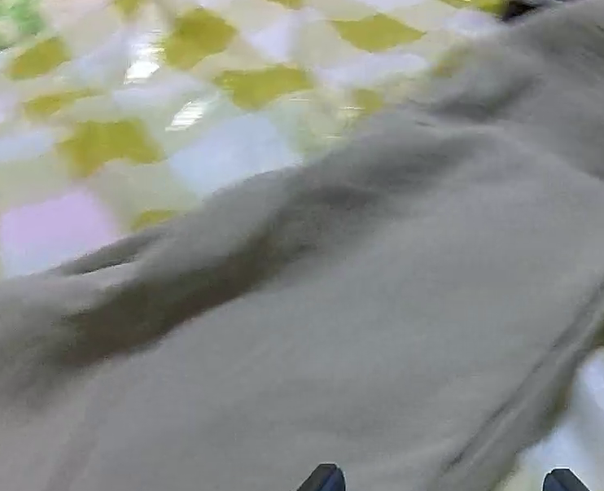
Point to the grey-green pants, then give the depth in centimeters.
(293,304), 23 cm

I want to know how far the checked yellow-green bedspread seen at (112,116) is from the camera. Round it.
The range from the camera to the checked yellow-green bedspread seen at (112,116) is 37 cm.

